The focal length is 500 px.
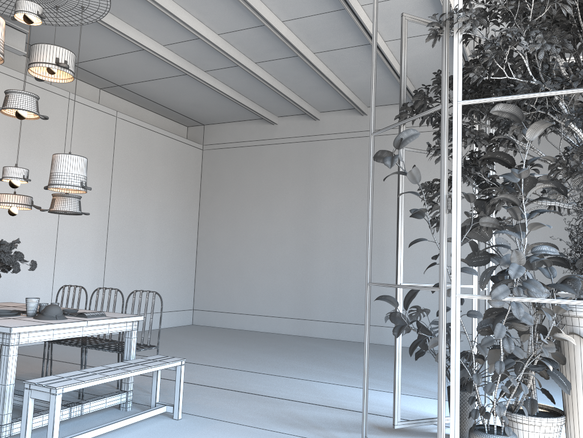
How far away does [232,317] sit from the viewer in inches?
405

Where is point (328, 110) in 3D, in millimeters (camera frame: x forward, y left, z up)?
(9784, -723, 2091)

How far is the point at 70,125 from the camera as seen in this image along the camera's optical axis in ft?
26.1

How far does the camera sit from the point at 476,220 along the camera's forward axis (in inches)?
145

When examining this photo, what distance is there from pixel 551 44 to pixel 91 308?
7586 mm

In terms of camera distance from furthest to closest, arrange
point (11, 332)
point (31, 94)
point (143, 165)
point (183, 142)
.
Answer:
point (183, 142) → point (143, 165) → point (31, 94) → point (11, 332)

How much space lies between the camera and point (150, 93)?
9.19m

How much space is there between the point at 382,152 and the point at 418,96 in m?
0.88

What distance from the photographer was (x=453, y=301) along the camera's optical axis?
9.34 feet

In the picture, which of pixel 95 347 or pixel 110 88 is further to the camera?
pixel 110 88

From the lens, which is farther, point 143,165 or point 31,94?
point 143,165

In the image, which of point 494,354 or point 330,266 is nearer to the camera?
point 494,354

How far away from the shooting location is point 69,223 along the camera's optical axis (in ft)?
26.0

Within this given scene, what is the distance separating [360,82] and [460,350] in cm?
469

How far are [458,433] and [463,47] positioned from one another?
17.6 ft

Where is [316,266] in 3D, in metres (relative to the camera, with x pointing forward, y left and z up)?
(9.58, -0.48, -0.89)

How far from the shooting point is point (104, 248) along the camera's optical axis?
8551mm

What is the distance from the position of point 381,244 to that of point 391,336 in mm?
1613

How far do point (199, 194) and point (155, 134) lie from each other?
177 cm

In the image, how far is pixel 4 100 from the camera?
4.05 metres

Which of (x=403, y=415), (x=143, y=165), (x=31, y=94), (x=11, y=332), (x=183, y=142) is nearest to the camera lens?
(x=11, y=332)

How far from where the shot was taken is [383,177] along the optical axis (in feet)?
30.2

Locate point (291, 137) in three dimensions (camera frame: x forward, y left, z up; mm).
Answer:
(10120, -6, 1626)
